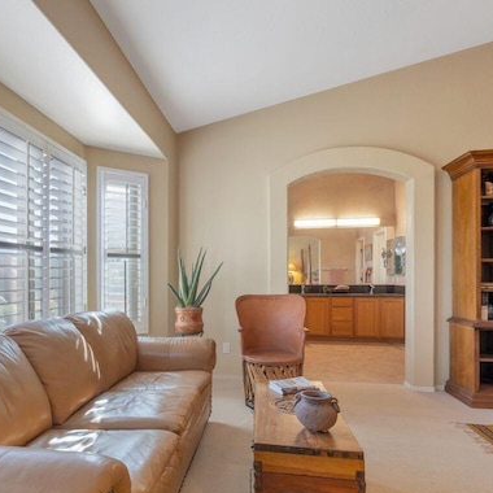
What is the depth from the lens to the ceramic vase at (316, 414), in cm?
162.6
